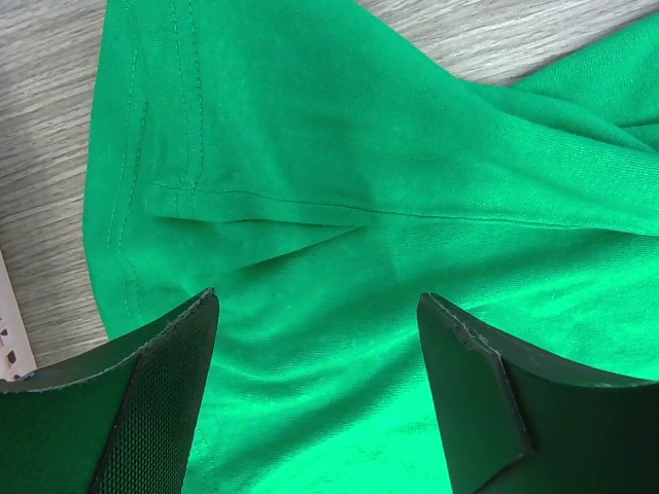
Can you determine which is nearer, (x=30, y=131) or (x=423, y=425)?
(x=30, y=131)

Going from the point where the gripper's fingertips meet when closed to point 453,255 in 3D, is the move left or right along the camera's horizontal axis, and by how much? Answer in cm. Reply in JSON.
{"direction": "right", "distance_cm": 5.4}

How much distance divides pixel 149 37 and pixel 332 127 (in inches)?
2.85

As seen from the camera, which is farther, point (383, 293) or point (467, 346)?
point (383, 293)

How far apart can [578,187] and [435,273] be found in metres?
0.06

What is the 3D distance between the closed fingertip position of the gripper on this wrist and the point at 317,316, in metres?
0.03

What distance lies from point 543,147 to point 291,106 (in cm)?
9.1

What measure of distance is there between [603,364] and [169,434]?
180 mm

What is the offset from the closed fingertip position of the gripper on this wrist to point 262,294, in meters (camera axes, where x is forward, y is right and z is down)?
(0.027, -0.027, 0.002)

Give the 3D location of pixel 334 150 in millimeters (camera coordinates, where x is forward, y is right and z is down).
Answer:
(155, 1, -38)

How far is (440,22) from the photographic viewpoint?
0.14 metres

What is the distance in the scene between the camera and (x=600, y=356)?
17.7 centimetres

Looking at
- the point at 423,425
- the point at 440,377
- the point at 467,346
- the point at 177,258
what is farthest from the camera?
the point at 423,425

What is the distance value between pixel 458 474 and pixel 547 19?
151 mm

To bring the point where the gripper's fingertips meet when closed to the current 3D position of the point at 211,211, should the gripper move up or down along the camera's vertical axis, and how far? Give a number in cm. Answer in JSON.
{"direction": "up", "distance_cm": 3.4}

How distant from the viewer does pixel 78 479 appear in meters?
0.07

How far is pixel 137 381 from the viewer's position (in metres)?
0.08

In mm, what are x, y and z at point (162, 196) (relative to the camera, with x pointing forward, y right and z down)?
(162, -68, -21)

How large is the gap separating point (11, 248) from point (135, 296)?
0.194ft

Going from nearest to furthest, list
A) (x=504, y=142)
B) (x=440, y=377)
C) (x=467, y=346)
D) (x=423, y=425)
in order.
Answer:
(x=467, y=346) → (x=440, y=377) → (x=504, y=142) → (x=423, y=425)

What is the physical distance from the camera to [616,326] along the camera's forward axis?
173 millimetres

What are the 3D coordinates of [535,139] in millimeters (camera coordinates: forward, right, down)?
(141, 72, -39)

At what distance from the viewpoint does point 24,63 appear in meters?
0.15

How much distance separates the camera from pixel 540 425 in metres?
0.07

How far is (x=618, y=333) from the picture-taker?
17.4cm

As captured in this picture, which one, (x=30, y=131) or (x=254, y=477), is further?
(x=254, y=477)

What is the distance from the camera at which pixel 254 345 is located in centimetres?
18.5
